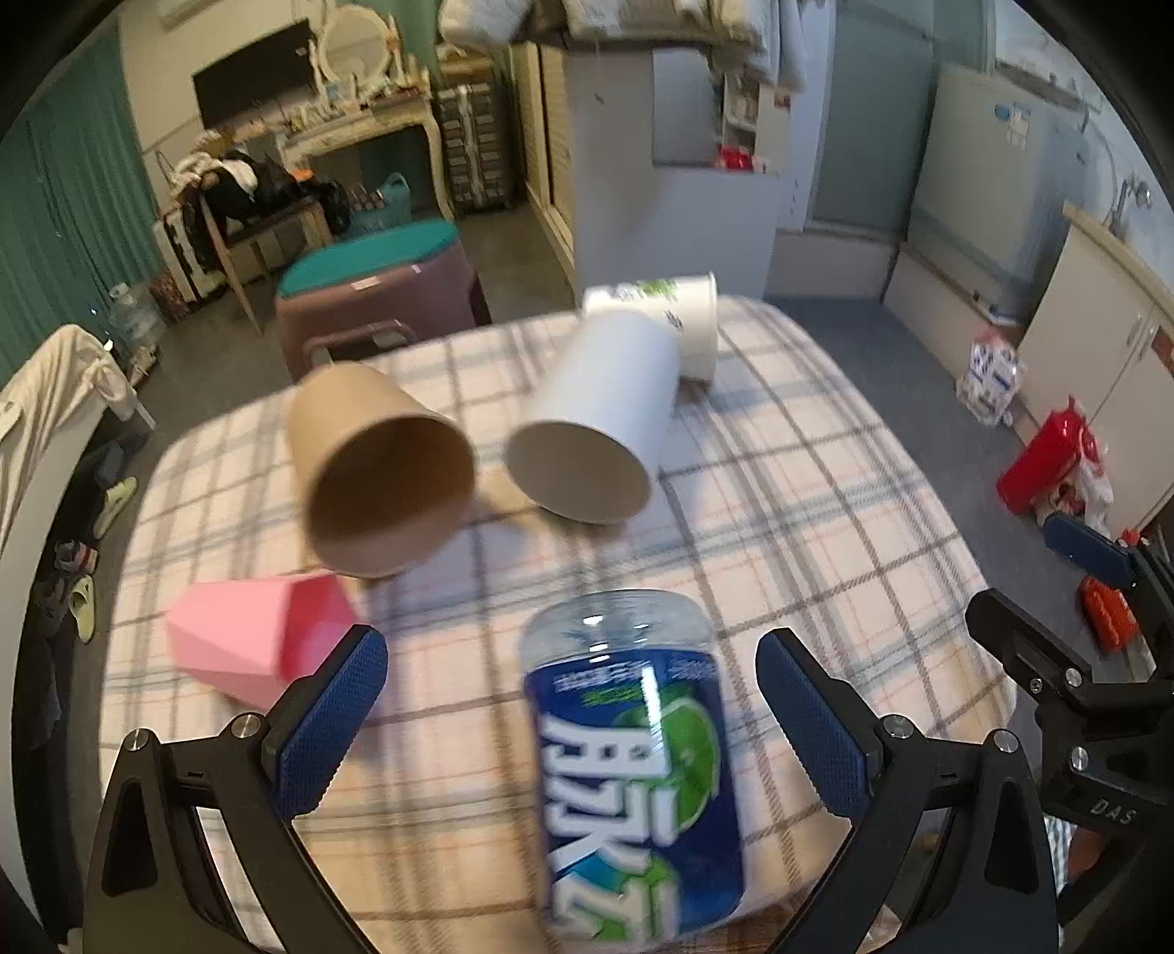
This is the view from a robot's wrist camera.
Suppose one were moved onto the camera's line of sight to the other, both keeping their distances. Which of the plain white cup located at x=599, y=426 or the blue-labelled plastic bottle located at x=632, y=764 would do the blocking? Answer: The blue-labelled plastic bottle.
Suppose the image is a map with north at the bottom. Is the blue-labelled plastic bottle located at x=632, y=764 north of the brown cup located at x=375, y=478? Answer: Yes.
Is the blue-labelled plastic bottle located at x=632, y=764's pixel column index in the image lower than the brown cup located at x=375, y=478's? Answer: No.
